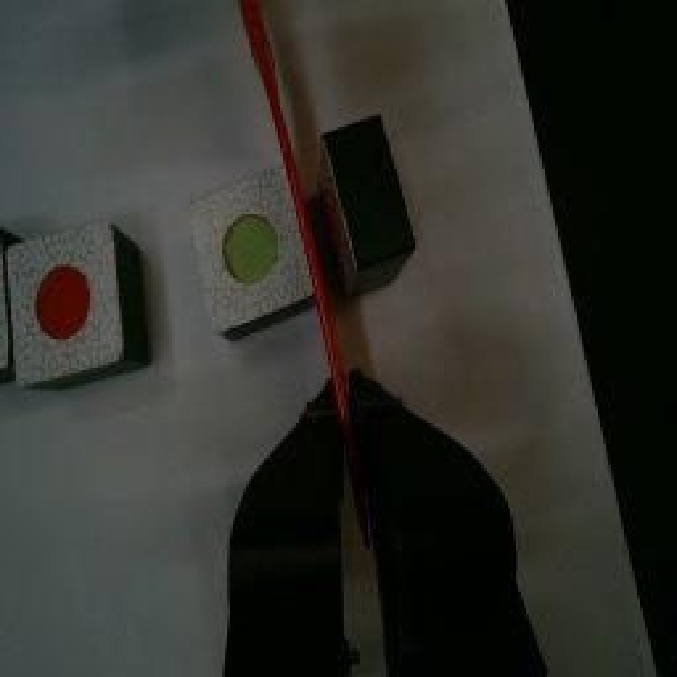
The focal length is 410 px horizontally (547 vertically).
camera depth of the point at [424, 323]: 15.4 centimetres
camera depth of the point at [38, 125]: 15.3 centimetres
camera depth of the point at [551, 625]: 14.9 centimetres
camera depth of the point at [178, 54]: 15.8 centimetres
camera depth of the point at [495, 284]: 15.6 centimetres
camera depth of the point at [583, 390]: 15.5 centimetres
